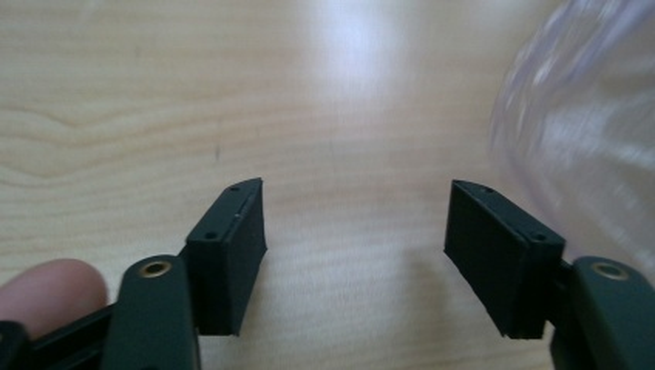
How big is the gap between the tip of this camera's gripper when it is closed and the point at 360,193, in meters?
0.015

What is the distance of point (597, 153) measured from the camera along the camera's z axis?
0.499 feet

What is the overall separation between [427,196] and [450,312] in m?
0.043

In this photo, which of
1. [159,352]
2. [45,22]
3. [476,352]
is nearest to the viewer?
[159,352]

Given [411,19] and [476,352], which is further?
[411,19]

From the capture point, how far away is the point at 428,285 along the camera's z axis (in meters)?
0.111

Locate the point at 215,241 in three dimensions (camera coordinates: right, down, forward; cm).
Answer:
(-2.2, 1.1, 6.6)

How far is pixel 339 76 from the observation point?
0.164 meters

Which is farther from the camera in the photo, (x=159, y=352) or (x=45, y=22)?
(x=45, y=22)

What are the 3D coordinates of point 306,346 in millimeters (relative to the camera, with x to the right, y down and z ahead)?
(-6, 47, 98)

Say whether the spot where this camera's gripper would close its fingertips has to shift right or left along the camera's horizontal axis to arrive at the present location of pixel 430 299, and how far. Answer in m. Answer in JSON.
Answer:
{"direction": "right", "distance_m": 0.024}

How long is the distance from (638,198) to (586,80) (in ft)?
0.251

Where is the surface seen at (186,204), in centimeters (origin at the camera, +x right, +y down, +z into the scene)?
(-5.0, 0.7, 11.9)

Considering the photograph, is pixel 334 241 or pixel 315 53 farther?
pixel 315 53

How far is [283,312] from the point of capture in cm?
10.3

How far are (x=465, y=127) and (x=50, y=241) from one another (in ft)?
0.545

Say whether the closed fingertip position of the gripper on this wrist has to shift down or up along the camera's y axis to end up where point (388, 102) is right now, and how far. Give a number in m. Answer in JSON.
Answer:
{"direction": "up", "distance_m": 0.046}

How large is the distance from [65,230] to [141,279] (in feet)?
0.237

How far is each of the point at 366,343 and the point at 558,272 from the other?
0.056m

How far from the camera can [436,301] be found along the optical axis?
108mm

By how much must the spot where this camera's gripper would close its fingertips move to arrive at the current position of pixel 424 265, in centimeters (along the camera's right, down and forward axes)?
(2.3, 2.0, 0.1)

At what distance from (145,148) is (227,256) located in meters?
0.087

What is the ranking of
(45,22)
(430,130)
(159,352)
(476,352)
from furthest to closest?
(45,22) → (430,130) → (476,352) → (159,352)

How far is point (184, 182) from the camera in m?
0.124

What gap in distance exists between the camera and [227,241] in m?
0.067

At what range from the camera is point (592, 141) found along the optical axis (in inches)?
6.08

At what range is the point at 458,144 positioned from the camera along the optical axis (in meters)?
0.147
